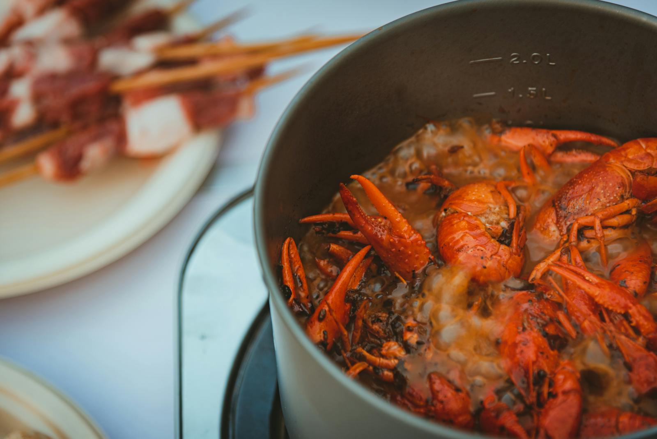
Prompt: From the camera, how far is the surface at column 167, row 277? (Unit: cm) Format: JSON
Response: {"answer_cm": 41.4}

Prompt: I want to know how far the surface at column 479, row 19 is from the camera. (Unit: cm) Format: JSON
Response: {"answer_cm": 30.2}

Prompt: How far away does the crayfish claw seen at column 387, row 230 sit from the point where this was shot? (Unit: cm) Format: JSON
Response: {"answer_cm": 29.6}

